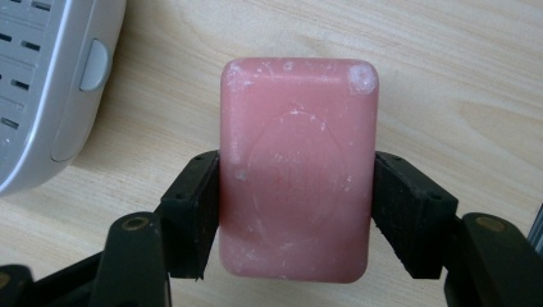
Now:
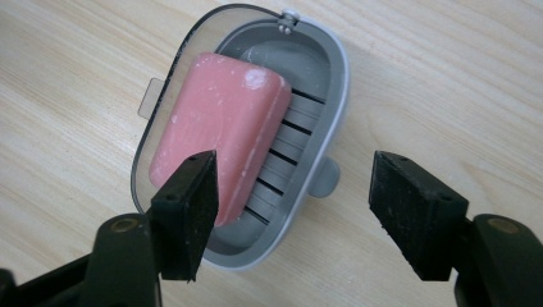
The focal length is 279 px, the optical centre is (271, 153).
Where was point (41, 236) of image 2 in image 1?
out of view
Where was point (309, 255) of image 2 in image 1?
[146, 189]
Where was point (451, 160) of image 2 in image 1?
[286, 37]
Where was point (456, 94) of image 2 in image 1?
out of view
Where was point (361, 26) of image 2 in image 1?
out of view
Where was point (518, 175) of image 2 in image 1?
[367, 40]
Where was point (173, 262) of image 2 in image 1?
on the gripper
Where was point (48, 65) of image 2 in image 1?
out of view
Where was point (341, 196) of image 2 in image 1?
[167, 109]
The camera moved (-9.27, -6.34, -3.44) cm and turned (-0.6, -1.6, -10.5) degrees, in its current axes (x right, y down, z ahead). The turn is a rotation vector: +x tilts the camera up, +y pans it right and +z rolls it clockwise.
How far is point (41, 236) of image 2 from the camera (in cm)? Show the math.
In image 1: out of view, so can't triangulate
Estimated depth ≈ 20.8 cm
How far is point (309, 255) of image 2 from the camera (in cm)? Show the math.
In image 1: (146, 189)
Lens distortion: small
Corrected for the turn = (146, 189) rotated by (0.6, 1.6, 10.5) degrees = (151, 163)
Shift in x = 151 - 309 = -158 px
Pixels from centre = 151 - 271 = -120 px
Depth = (focal length × move right - pixels from centre × move ahead) / shift = (279 × (-9.27) - (-120) × (-3.44)) / (-158) = (-2586.33 - 412.8) / (-158) = -2999.13 / (-158) = 19.0 cm
